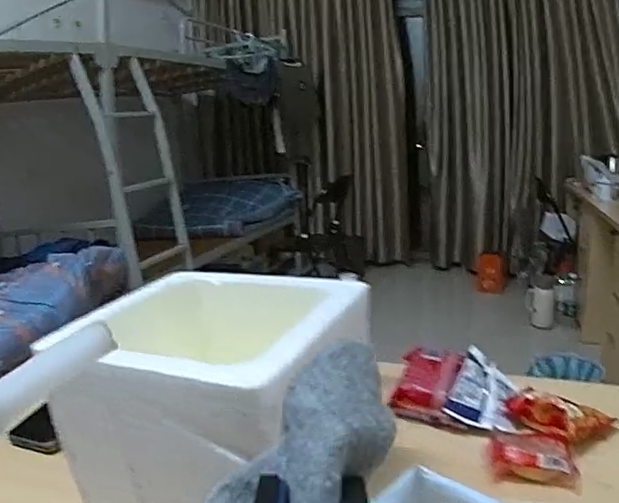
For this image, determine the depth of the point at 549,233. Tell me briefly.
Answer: Estimated at 2.76 metres.
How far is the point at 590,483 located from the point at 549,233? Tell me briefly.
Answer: Looks like 2.69 metres.
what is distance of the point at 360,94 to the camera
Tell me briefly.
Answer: I'd say 3.64 metres.
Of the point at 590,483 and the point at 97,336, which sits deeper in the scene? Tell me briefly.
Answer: The point at 590,483 is more distant.
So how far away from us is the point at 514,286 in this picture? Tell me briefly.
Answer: 3.22 metres from the camera.
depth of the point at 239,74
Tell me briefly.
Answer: Looks like 2.85 metres.
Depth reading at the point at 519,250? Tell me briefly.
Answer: That's 3.27 metres.
